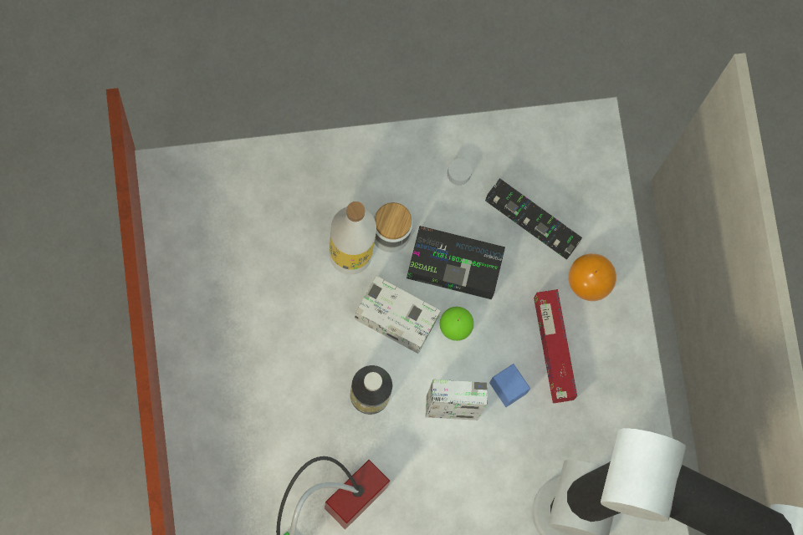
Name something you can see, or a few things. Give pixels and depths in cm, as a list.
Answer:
- bottle (370, 389): 323.6 cm
- block (509, 385): 332.9 cm

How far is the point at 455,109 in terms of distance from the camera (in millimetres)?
4220

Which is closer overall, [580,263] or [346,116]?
[580,263]

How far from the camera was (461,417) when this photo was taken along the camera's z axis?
335.2 centimetres

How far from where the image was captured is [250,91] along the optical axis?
4204 mm

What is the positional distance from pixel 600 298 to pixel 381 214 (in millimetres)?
410

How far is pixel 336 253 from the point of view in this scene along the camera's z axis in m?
3.314

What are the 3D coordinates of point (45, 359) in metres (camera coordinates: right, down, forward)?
(-0.741, 0.191, 4.049)

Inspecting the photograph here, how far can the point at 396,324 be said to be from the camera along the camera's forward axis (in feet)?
10.964

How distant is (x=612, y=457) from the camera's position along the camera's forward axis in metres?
2.773

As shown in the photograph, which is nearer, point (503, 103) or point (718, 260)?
point (718, 260)

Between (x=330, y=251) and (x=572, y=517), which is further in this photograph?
(x=330, y=251)

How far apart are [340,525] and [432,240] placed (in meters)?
0.517

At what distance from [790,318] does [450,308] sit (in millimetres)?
581

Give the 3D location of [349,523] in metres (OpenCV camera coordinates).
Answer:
(-0.088, 0.431, 3.272)

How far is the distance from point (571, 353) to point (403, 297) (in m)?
0.316

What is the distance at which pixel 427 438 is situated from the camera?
3.363m

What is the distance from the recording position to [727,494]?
2790 mm
